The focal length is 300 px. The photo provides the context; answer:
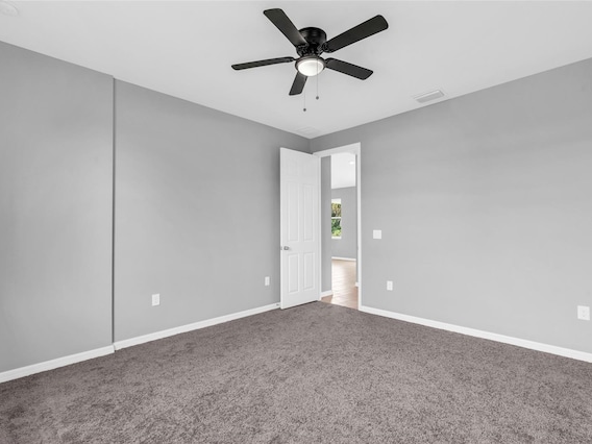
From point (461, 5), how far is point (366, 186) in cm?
249

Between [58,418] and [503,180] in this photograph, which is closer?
[58,418]

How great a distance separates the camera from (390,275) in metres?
4.07

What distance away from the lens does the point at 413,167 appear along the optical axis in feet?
12.7

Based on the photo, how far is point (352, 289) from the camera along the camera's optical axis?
582 cm

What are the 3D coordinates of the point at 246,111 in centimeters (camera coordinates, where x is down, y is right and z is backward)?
(-144, -64, -392)

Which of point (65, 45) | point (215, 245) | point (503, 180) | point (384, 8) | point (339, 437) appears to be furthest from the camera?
point (215, 245)

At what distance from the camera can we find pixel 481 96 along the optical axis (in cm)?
331

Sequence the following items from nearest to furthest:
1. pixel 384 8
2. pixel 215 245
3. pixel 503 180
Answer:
pixel 384 8 < pixel 503 180 < pixel 215 245

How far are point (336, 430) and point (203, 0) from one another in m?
2.84

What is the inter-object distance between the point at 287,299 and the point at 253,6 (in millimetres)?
3536

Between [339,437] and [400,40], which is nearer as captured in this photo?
[339,437]

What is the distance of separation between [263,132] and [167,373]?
10.6 feet

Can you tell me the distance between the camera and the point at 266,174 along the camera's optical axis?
4.44 metres

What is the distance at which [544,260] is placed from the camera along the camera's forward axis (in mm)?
2906

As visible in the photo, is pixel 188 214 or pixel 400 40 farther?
pixel 188 214

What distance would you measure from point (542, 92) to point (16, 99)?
474cm

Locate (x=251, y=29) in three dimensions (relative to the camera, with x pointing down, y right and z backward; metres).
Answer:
(-1.46, -0.34, -2.30)

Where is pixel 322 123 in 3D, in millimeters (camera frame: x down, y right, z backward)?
(-1436, 389, -4404)

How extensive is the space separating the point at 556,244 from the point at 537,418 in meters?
1.70

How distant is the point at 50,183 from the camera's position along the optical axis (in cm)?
266

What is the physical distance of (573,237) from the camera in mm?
2759

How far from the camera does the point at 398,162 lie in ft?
13.2
